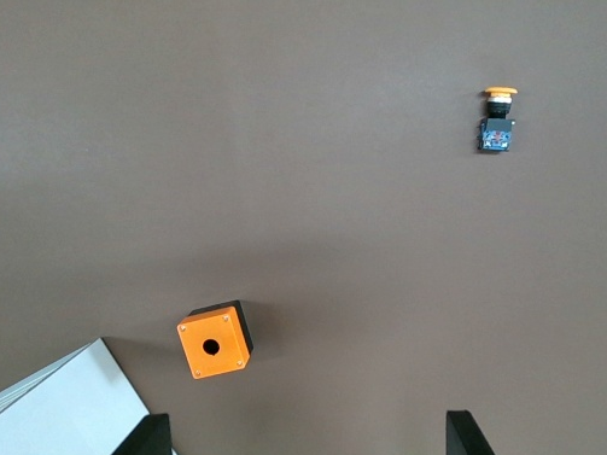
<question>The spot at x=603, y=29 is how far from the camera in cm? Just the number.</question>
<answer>56.7</answer>
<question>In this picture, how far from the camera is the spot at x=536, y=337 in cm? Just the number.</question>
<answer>63.1</answer>
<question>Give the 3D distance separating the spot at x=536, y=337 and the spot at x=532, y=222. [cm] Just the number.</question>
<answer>16.5</answer>
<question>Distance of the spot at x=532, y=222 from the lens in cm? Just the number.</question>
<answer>60.9</answer>
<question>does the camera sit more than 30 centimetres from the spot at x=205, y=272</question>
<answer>yes</answer>
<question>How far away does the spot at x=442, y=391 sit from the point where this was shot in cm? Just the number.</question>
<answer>65.5</answer>
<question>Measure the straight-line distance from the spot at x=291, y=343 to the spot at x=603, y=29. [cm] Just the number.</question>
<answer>58.1</answer>
